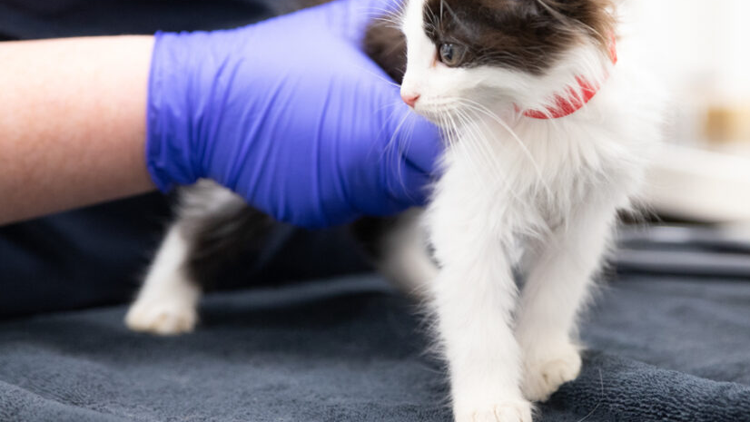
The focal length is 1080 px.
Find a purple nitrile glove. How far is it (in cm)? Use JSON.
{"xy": [291, 116], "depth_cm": 46.3}
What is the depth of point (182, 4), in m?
0.543
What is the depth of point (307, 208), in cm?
46.9
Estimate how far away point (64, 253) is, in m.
0.504
